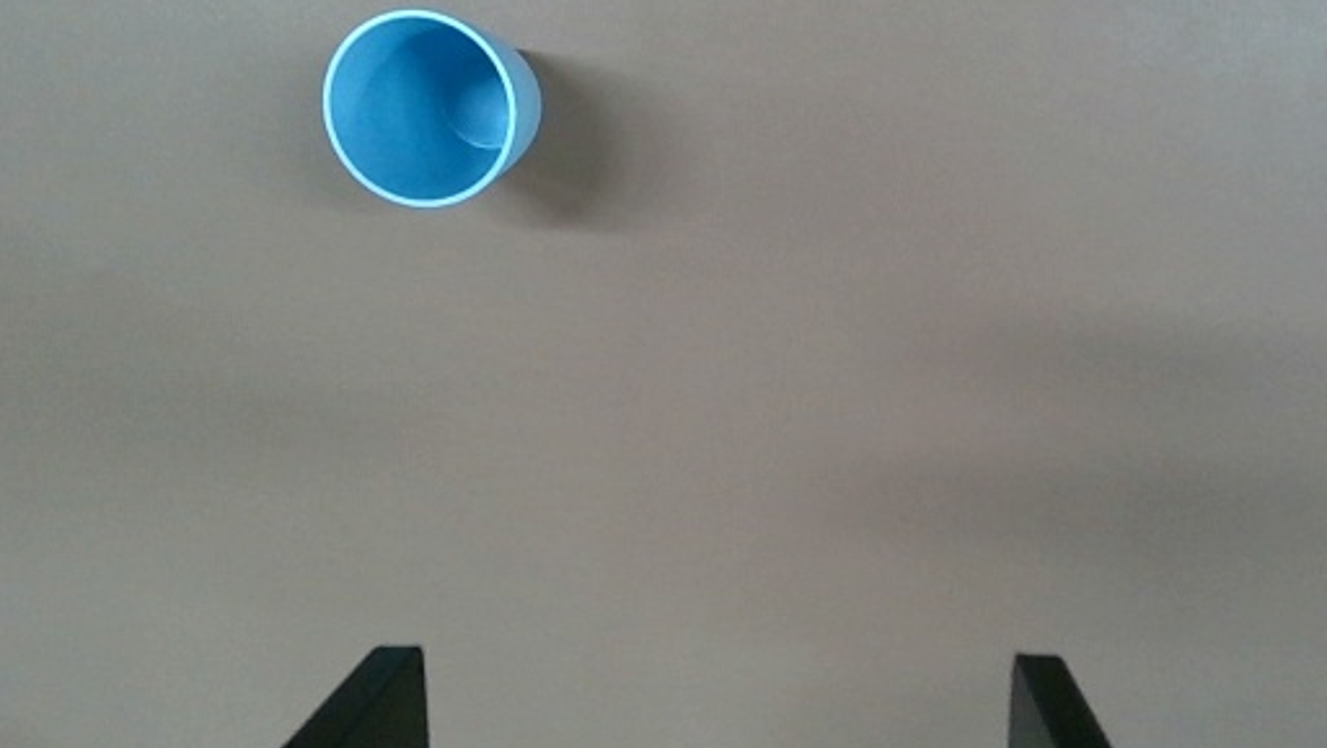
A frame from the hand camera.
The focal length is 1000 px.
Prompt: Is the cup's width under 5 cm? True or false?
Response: false

